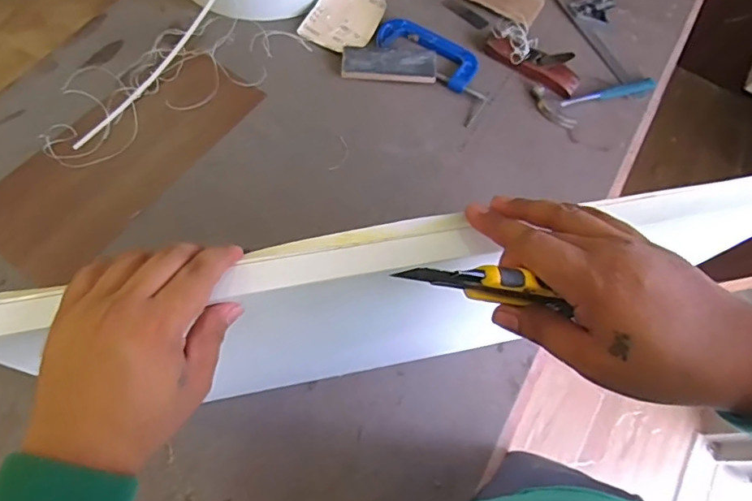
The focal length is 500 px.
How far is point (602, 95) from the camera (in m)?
0.93
